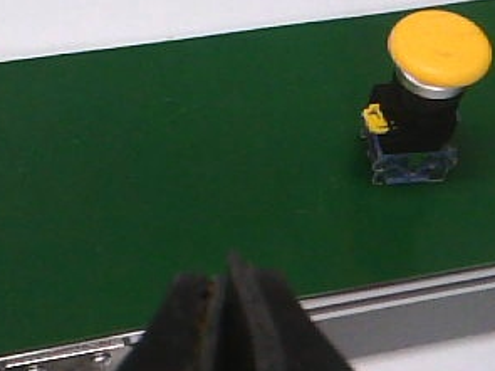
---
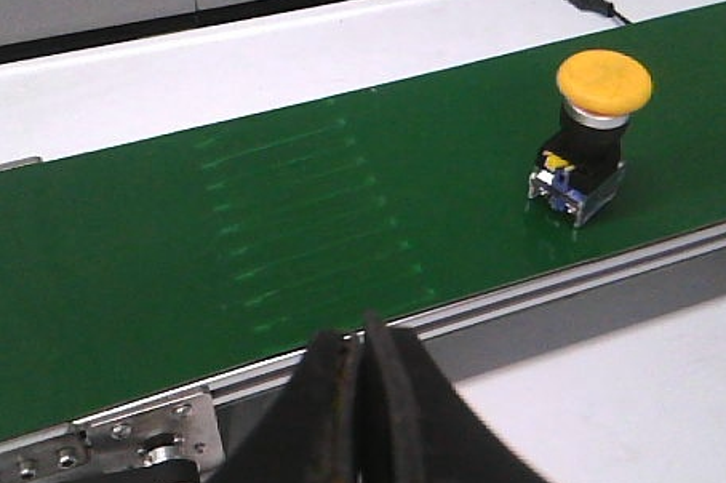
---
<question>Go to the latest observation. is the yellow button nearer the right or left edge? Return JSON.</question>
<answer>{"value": "right"}</answer>
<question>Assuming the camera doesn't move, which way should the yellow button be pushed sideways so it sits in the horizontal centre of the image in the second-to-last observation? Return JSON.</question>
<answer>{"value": "left"}</answer>
